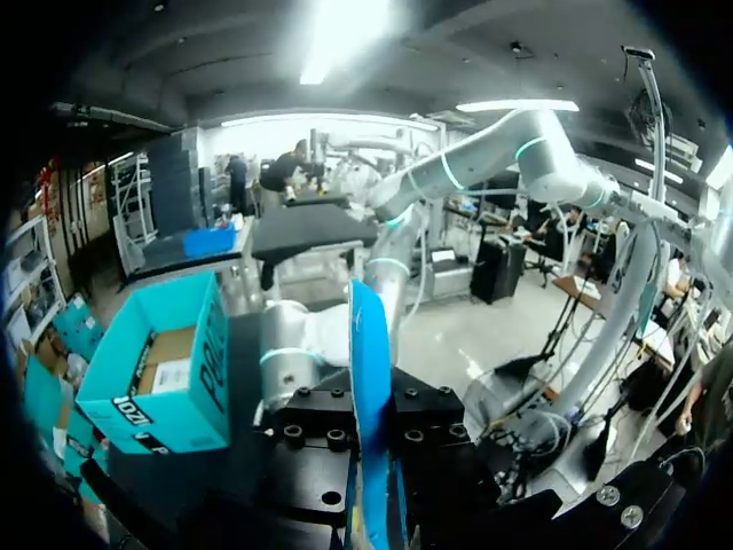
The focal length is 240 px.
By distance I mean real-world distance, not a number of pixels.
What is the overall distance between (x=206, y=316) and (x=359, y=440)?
46.3cm

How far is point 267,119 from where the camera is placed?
123.09 inches

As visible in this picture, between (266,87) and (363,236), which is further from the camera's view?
(266,87)

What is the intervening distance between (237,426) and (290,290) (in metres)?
1.781

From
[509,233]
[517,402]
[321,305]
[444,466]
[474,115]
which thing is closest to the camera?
[444,466]

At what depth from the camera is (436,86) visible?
309.9 cm

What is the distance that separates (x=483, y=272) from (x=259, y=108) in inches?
165.72

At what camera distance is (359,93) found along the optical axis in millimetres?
3426

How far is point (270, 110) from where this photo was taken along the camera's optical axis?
3083 millimetres

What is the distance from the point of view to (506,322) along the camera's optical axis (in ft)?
6.120

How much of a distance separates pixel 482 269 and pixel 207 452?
86.65 inches

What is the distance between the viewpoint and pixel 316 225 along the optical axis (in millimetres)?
1554

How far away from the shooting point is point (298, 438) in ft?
0.204

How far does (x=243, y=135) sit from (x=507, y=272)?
14.214 ft

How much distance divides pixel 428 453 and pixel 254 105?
465.3cm

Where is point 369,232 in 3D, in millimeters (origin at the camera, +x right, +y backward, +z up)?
(-24, -1447, 304)

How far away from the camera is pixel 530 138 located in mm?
293

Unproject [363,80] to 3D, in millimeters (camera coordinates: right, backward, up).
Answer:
(-163, -3018, 3379)

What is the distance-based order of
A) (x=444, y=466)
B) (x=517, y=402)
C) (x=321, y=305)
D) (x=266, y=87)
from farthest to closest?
(x=266, y=87) > (x=517, y=402) > (x=321, y=305) > (x=444, y=466)

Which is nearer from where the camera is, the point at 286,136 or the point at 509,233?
the point at 509,233

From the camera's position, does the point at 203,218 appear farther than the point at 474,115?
No

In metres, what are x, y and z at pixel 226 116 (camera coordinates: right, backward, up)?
(-2.500, -2.812, 2.821)

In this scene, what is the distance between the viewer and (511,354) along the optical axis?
1507 mm
